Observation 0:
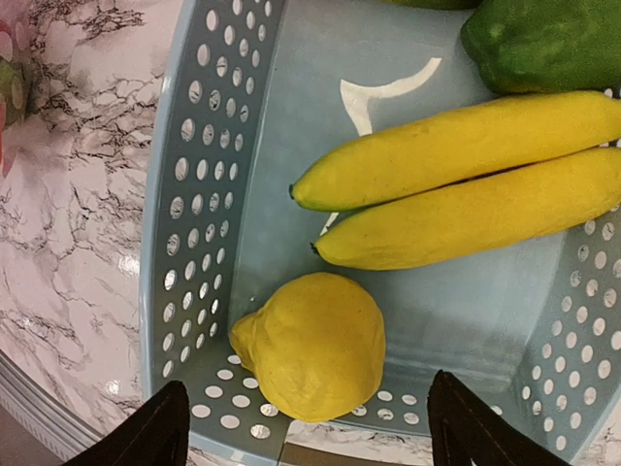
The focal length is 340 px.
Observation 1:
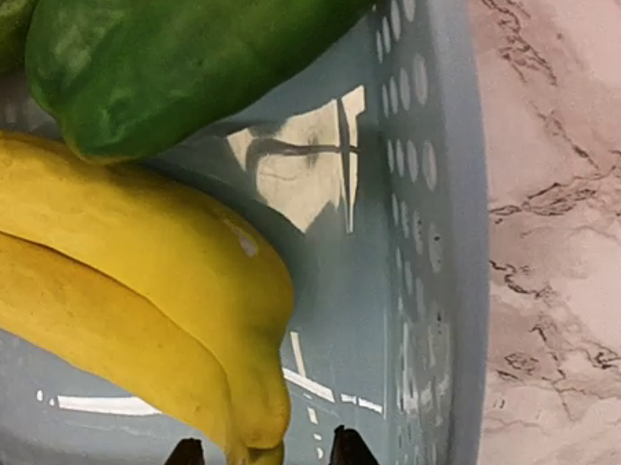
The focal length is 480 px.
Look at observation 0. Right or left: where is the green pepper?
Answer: right
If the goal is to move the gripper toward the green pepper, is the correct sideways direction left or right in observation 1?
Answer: left
